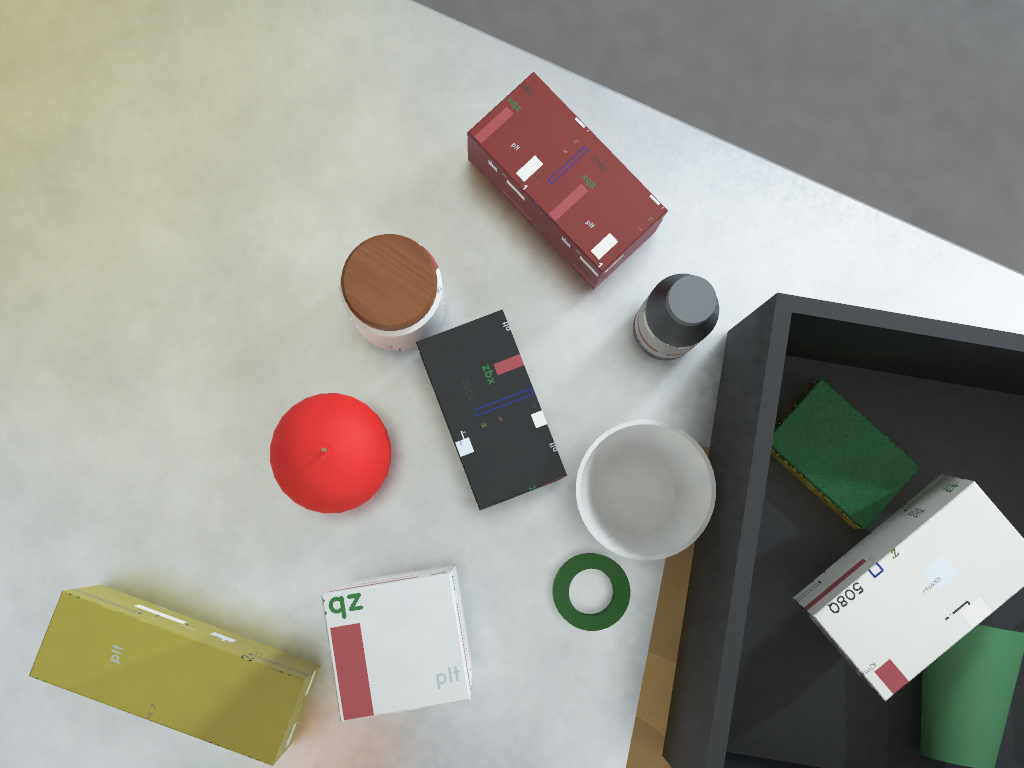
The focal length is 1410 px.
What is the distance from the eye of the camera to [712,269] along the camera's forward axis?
101.3 centimetres

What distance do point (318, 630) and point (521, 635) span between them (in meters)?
0.14

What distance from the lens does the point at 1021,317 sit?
3.329ft

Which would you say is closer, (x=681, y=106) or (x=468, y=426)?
(x=468, y=426)

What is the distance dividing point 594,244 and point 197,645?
0.36 m

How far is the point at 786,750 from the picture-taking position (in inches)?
38.47

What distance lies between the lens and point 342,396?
948 millimetres

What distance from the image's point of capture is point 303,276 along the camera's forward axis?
1.01 meters

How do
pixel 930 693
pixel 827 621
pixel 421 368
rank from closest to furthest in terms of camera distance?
pixel 827 621, pixel 930 693, pixel 421 368

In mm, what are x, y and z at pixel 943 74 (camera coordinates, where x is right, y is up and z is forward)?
(395, 283, 1295)

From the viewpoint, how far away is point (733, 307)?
1011 millimetres

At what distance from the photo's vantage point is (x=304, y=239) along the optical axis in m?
1.01

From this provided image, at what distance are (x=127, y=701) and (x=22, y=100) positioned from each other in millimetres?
437

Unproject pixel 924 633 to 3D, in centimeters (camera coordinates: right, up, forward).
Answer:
(25.3, -15.3, 86.9)

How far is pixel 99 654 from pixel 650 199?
46.0cm

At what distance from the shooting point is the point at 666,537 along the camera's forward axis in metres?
0.95

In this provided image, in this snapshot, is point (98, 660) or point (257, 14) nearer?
point (98, 660)

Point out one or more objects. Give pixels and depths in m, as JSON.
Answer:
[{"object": "cup", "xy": [645, 490], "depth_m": 0.992}]
